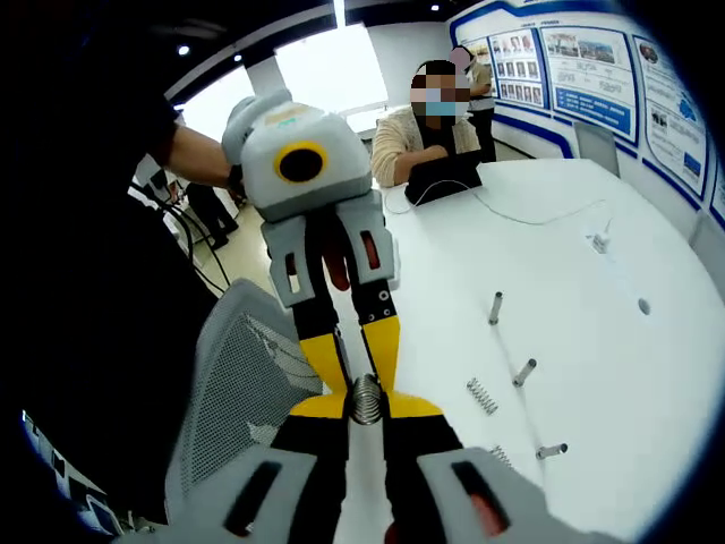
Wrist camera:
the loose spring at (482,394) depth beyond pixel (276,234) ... 9.8 centimeters
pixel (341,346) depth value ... 13.1 centimeters
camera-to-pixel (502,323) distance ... 30.5 centimeters
